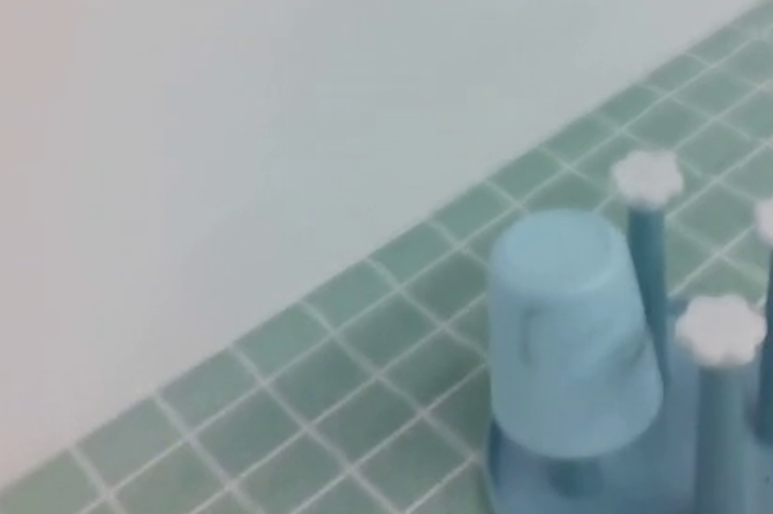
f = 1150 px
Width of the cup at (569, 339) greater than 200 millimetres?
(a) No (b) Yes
a
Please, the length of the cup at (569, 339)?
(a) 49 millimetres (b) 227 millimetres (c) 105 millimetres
c
